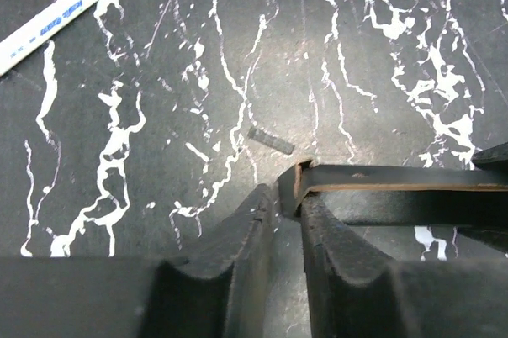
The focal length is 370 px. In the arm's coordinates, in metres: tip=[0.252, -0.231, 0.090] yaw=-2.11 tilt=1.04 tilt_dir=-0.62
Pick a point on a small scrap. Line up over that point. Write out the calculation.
Small scrap: at (259, 136)
Going straight down, the gripper lands at: (269, 201)
Offset right in the image ≈ -0.007 m
Offset up in the image ≈ 0.040 m
Image right, in the arm's axes = (cos(yaw), sin(yaw)) = (cos(-2.11), sin(-2.11)) = (-0.513, -0.858)
Image up, in the arm's axes = (-sin(yaw), cos(yaw)) = (0.858, -0.513)
Move = offset right × image right + offset up × image up = -0.007 × (-0.513, -0.858) + 0.040 × (0.858, -0.513) = (0.038, -0.015) m
Goal = tip + move = (0.252, -0.231) + (0.038, -0.015) = (0.290, -0.246) m
Distance to move = √(0.038² + (-0.015)²) = 0.041 m
Already lined up (within 0.02 m)? 0.041 ≥ 0.02, so no
